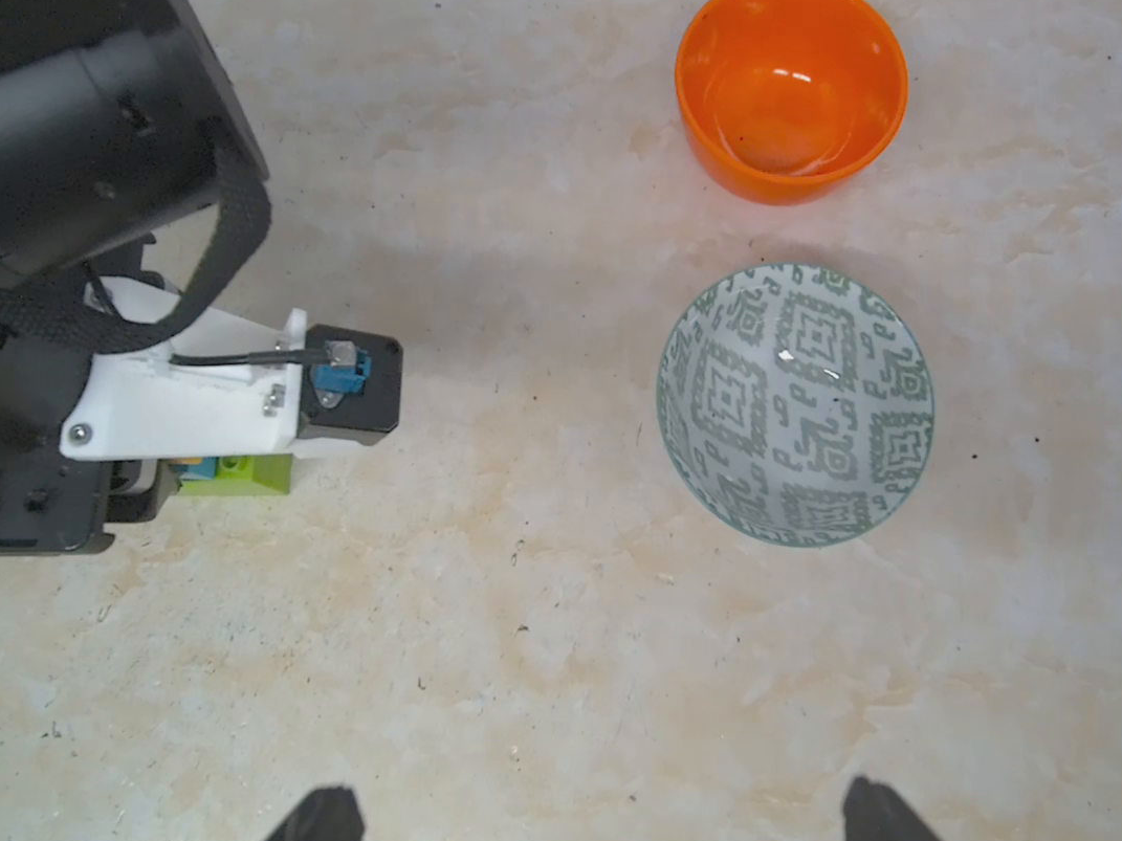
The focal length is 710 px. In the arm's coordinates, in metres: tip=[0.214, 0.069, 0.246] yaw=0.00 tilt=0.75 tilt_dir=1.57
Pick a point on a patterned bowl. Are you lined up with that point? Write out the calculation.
Patterned bowl: pixel (796, 381)
Spot straight below the gripper: (611, 678)
Error right in the image ~ 0.086 m
Error up in the image ~ 0.123 m
Image right, in the arm's axes = (cos(yaw), sin(yaw)) = (cos(0.00), sin(0.00)) = (1.000, 0.000)
Image up, in the arm's axes = (-sin(yaw), cos(yaw)) = (0.000, 1.000)
Move = error right * image right + error up * image up = 0.086 * (1.000, 0.000) + 0.123 * (0.000, 1.000) = (0.086, 0.123) m
Target = tip + move = (0.214, 0.069) + (0.086, 0.123) = (0.300, 0.192) m
Length of the move = sqrt(0.086**2 + 0.123**2) = 0.150 m
Lined up (within 0.02 m)? 0.150 >= 0.02, so no
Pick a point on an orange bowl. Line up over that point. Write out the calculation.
Orange bowl: pixel (789, 63)
Spot straight below the gripper: (611, 678)
Error right in the image ~ 0.091 m
Error up in the image ~ 0.279 m
Image right, in the arm's axes = (cos(yaw), sin(yaw)) = (cos(0.00), sin(0.00)) = (1.000, 0.000)
Image up, in the arm's axes = (-sin(yaw), cos(yaw)) = (0.000, 1.000)
Move = error right * image right + error up * image up = 0.091 * (1.000, 0.000) + 0.279 * (0.000, 1.000) = (0.091, 0.279) m
Target = tip + move = (0.214, 0.069) + (0.091, 0.279) = (0.305, 0.348) m
Length of the move = sqrt(0.091**2 + 0.279**2) = 0.293 m
Lined up before moving (within 0.02 m)? 0.293 >= 0.02, so no
